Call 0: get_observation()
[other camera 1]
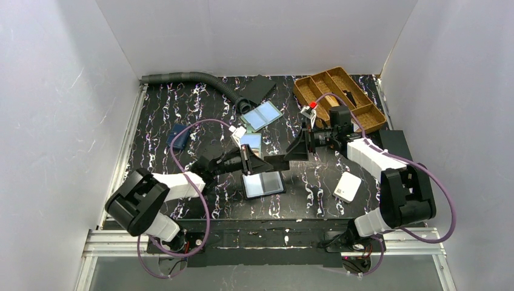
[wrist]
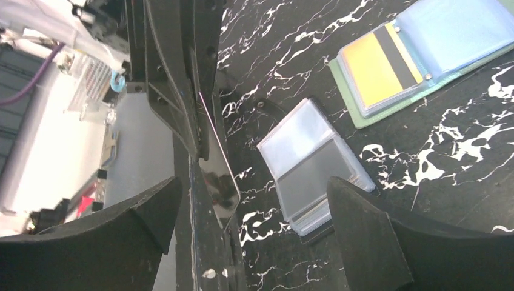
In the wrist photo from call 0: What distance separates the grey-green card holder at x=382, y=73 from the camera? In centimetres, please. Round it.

Approx. 27 cm.

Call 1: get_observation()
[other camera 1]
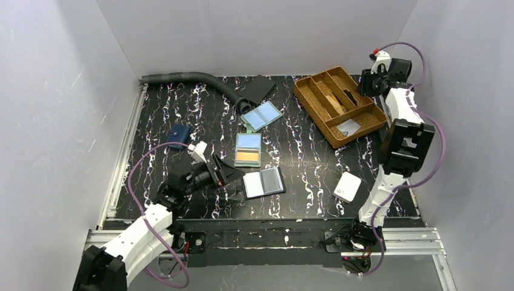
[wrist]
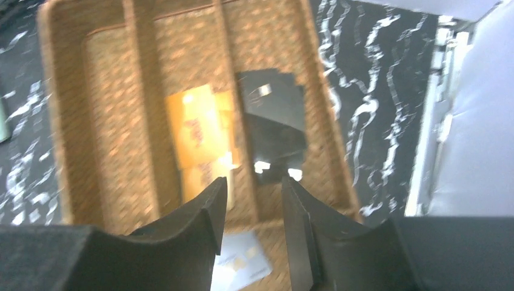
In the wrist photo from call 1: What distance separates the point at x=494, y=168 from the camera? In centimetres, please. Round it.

Approx. 22 cm.

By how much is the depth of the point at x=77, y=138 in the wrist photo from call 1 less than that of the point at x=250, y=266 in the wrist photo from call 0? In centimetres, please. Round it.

7 cm.

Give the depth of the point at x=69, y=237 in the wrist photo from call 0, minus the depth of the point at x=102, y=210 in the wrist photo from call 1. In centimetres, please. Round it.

-22 cm.

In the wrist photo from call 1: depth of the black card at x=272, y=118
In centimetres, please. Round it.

Approx. 28 cm.

